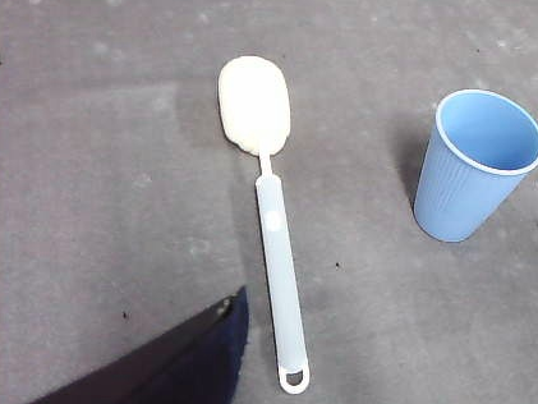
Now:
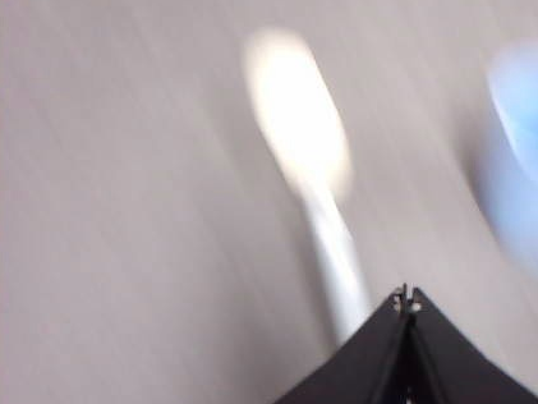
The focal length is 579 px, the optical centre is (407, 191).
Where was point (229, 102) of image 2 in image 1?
[182, 71]
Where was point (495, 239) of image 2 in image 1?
[419, 225]
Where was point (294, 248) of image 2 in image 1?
[233, 211]
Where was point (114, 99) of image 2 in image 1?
[67, 50]
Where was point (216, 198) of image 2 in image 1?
[161, 156]
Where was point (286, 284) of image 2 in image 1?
[222, 242]
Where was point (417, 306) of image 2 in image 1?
on the gripper
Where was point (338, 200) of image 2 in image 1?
[279, 173]
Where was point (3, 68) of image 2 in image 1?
out of view
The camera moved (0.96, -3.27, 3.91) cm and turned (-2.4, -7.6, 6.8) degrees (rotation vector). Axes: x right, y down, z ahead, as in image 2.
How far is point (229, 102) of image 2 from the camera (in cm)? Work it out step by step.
Match in image 1: (182, 71)
Lens distortion: small
Corrected for the turn = (182, 71) rotated by (2.4, 7.6, -6.8) degrees = (252, 73)
Shift in y = 73 − 102 = -29 px
Pixels from centre = 73 − 191 = -118 px
Depth = (focal length × move down − pixels from centre × move ahead) ÷ shift = (579 × (-3.27) − (-118) × 3.91) ÷ (-29) = (-1893.33 − (-461.38)) ÷ (-29) = -1431.95 ÷ (-29) = 49.4 cm
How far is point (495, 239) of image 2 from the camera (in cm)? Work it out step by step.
Match in image 1: (419, 225)
Lens distortion: small
Corrected for the turn = (419, 225) rotated by (2.4, 7.6, -6.8) degrees = (499, 195)
Shift in y = 195 − 239 = -44 px
Pixels from centre = 195 − 191 = 4 px
Depth = (focal length × move down − pixels from centre × move ahead) ÷ shift = (579 × (-3.27) − 4 × 3.91) ÷ (-44) = (-1893.33 − 15.64) ÷ (-44) = -1908.97 ÷ (-44) = 43.4 cm
